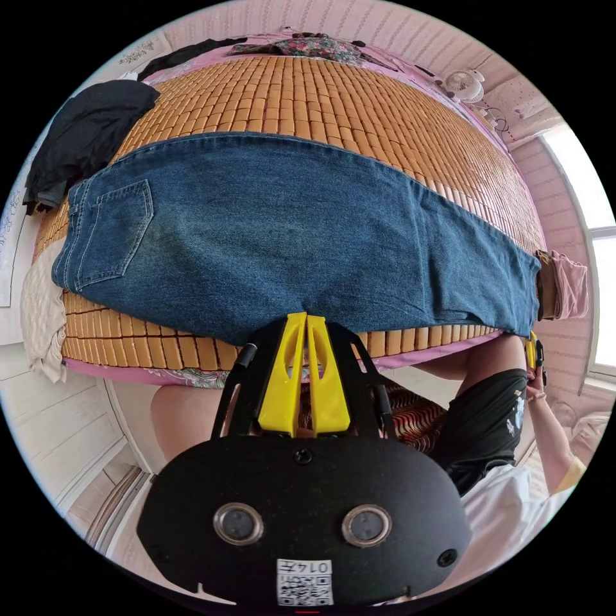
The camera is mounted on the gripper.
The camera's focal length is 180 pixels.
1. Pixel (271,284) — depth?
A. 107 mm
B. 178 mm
B
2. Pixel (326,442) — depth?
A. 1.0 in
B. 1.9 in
B
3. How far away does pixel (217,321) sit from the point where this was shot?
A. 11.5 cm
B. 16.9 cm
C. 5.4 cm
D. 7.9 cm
B
